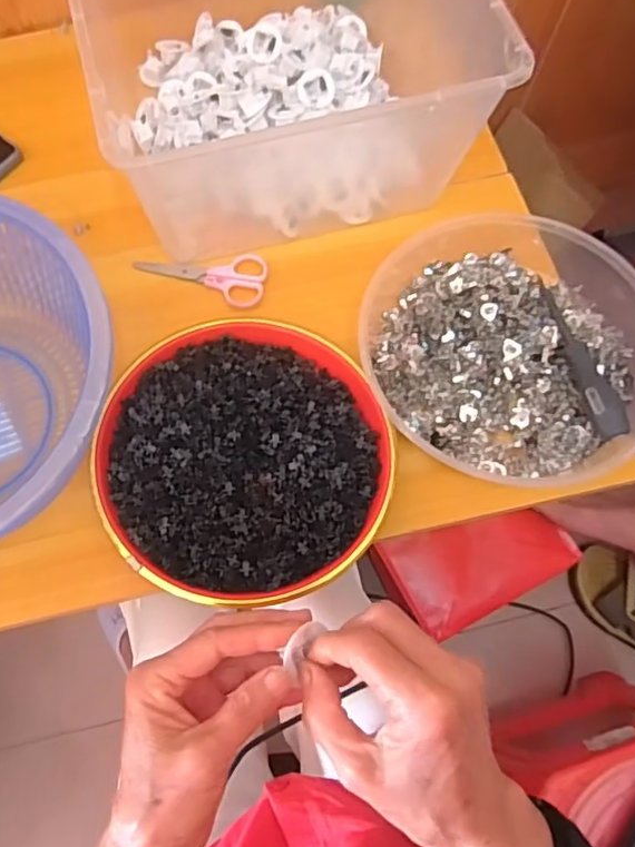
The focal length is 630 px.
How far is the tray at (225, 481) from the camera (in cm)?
47.4
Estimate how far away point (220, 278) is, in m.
0.540
